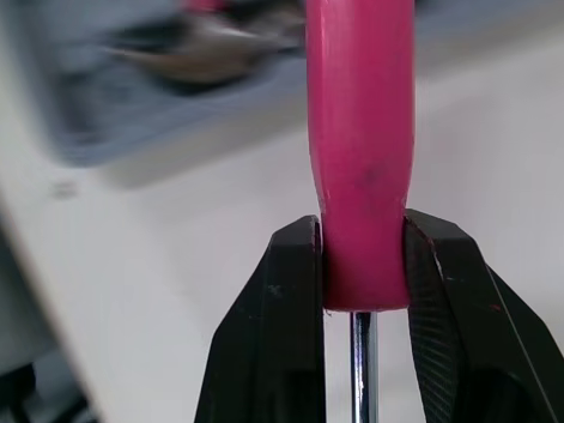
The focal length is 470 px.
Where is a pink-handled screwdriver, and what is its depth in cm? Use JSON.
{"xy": [361, 83], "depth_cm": 8.3}
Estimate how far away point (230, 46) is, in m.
0.170
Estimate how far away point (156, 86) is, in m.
0.181
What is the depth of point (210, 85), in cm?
17.3
